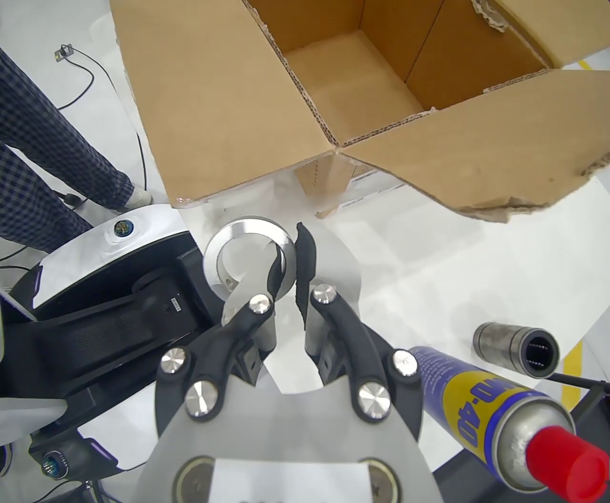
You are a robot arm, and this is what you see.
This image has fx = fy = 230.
<question>i need the depth for the surface at 86,34
[A] 410 centimetres [B] 130 centimetres [C] 231 centimetres [D] 727 centimetres</question>
<answer>[B]</answer>
<question>What is the depth value of the can near 482,413?
[A] 7 centimetres [B] 14 centimetres [C] 29 centimetres [D] 4 centimetres</question>
<answer>[B]</answer>
<question>camera to the surface at 372,241 longer than camera to the surface at 140,112?
[A] Yes [B] No</question>
<answer>[A]</answer>
<question>Determine whether the surface at 156,156 is located at a distance greater than 9 centimetres from the camera.
[A] No [B] Yes</question>
<answer>[B]</answer>
<question>Using depth, how far is the surface at 372,241 from the can near 482,413?
[A] 6 centimetres [B] 39 centimetres [C] 21 centimetres [D] 12 centimetres</question>
<answer>[C]</answer>
<question>distance from camera to the surface at 467,121?
[A] 8 centimetres [B] 16 centimetres</question>
<answer>[B]</answer>
<question>camera to the surface at 128,121 distance pls
[A] 36 centimetres [B] 115 centimetres [C] 64 centimetres</question>
<answer>[B]</answer>
